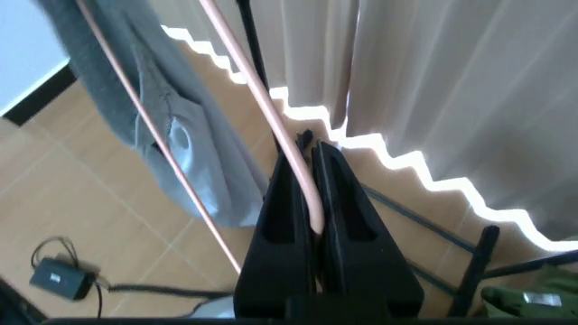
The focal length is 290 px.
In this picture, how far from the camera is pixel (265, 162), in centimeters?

Around 116.5 cm.

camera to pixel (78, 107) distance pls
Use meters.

Around 1.401 m.

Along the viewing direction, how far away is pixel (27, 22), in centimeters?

Around 131.9 cm.

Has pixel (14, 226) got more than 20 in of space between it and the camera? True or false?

True.

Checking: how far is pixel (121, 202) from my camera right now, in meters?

Around 1.173 m.

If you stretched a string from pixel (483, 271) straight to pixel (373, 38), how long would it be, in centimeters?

Around 77.4 cm.

